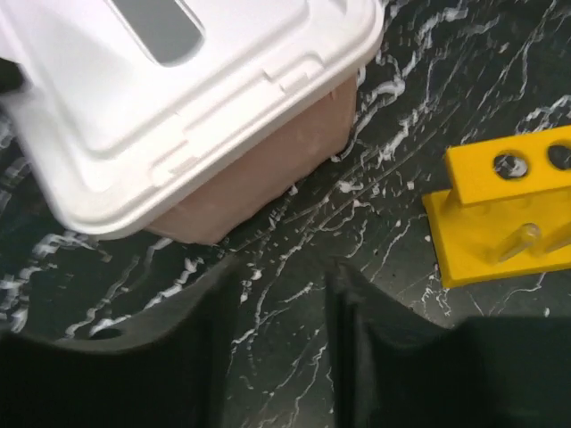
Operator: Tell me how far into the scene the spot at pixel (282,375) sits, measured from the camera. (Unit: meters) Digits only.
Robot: 0.304
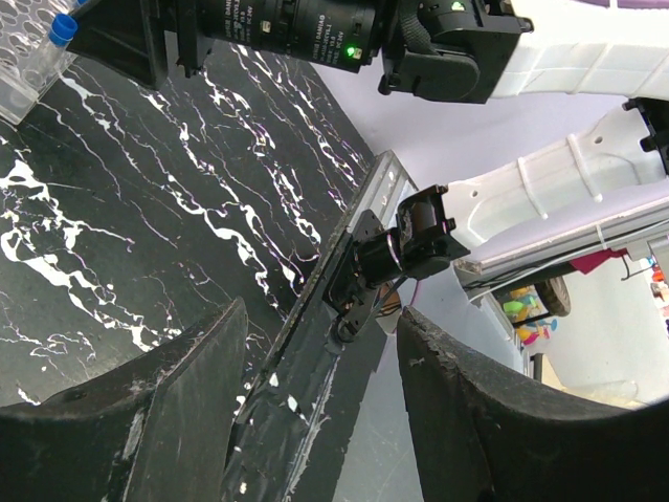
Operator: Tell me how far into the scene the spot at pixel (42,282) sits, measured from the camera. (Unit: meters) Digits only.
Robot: 0.290
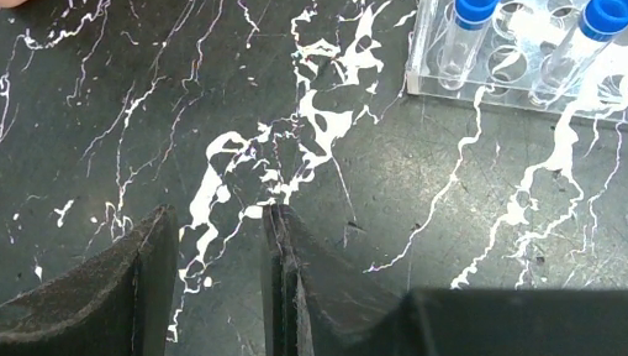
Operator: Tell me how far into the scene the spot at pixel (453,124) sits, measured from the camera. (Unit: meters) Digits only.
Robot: 0.248
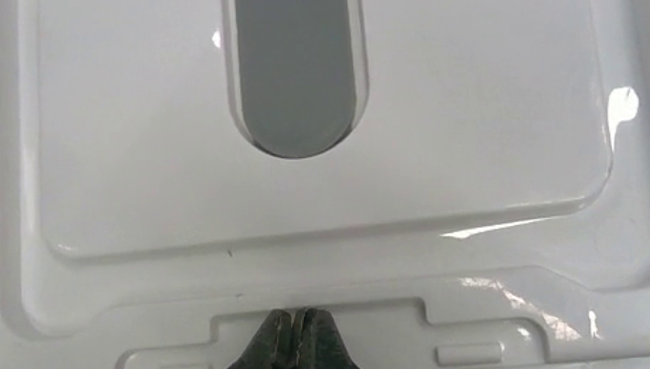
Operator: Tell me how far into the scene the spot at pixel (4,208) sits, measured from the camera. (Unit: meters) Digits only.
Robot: 0.170
